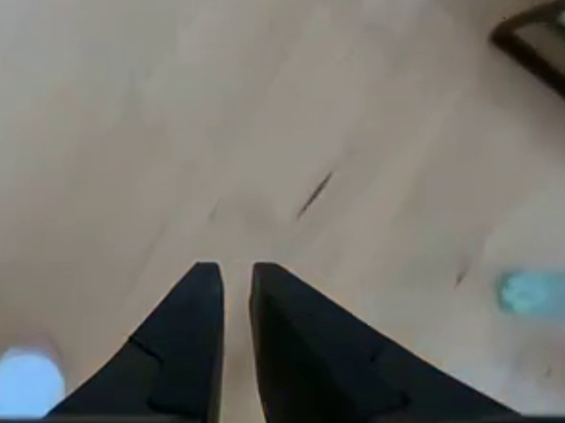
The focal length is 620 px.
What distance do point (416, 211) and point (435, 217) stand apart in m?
0.011

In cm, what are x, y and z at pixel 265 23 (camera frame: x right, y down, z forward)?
(-0.9, -9.3, 30.8)

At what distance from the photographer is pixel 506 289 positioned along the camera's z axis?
34.2 centimetres

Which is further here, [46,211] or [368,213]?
[368,213]

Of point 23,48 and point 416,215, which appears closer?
point 23,48

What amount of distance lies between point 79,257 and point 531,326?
0.238 meters

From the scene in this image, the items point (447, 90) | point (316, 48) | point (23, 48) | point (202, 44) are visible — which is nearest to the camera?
point (23, 48)

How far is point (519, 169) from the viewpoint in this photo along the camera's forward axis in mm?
357

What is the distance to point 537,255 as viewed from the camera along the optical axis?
1.175ft

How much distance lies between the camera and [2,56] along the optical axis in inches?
10.27

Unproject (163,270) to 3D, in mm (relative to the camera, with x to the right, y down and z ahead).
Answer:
(-56, 28, 285)

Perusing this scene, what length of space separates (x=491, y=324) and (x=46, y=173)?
0.238m

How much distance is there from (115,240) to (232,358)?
0.258 feet

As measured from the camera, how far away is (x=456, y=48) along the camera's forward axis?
1.137 feet

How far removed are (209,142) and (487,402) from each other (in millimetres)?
241

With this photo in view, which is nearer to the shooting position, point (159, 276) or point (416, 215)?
point (159, 276)

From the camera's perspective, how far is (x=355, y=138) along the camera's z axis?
1.059 feet

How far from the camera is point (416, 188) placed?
334mm

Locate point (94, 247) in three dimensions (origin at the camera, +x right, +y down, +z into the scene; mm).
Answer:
(-85, 17, 273)

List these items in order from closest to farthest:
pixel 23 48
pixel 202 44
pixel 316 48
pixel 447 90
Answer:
pixel 23 48 → pixel 202 44 → pixel 316 48 → pixel 447 90

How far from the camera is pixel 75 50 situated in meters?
0.273

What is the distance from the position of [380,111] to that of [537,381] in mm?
164

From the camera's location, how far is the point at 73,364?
26.8 centimetres
